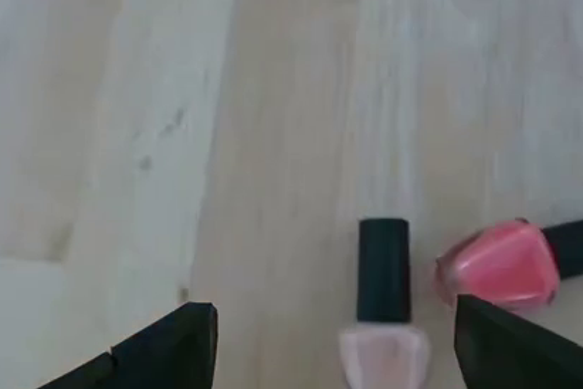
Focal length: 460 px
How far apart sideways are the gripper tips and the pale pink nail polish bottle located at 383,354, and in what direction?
1.6 centimeters right
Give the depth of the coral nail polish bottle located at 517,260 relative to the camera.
12.8 centimeters
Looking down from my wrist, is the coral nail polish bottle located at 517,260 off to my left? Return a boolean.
False
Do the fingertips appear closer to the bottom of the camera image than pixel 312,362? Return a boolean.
False
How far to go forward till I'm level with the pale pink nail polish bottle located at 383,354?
1.5 centimeters
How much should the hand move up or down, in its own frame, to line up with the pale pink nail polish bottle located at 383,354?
2.3 centimeters down
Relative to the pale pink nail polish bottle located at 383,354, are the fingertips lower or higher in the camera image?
Higher
